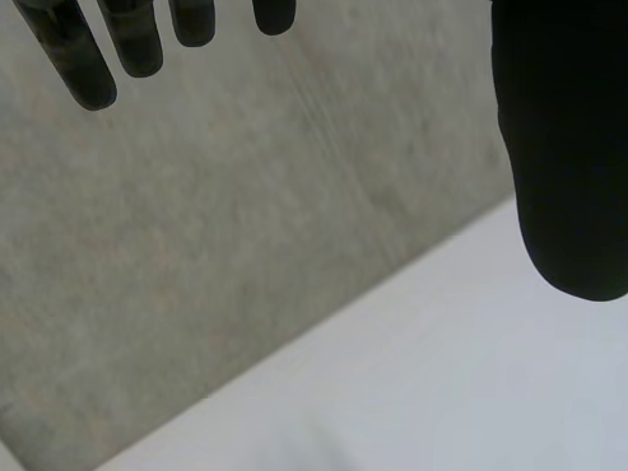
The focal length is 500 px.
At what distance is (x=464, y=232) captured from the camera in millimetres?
760

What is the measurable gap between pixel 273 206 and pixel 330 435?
1.015 ft

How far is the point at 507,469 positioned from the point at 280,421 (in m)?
0.26

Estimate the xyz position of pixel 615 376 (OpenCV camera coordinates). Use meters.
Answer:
(0.232, 0.108, 0.396)

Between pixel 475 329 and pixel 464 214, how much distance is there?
0.905ft

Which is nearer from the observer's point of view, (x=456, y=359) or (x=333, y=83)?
(x=456, y=359)

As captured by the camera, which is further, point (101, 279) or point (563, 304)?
point (101, 279)

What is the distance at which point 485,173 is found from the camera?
0.77m

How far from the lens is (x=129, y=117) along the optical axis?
1.997 feet

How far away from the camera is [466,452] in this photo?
0.40 metres

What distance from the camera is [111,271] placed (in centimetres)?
63.1

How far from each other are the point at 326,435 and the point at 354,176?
35.5 cm

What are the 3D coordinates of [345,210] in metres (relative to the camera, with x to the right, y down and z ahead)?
(0.044, -0.036, 0.714)

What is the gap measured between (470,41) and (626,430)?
1.849 feet

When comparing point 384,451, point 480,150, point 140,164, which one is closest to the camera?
point 384,451

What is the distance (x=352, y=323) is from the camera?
0.68 metres

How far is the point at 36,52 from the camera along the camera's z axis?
565 millimetres

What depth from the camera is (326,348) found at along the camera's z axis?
0.65 meters

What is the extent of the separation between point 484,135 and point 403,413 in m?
0.46

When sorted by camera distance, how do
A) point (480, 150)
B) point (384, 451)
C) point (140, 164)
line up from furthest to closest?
point (480, 150) → point (140, 164) → point (384, 451)

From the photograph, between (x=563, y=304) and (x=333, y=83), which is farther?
(x=333, y=83)

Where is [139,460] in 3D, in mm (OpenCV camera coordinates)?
(-220, 284, 626)

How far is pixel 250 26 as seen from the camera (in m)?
0.64
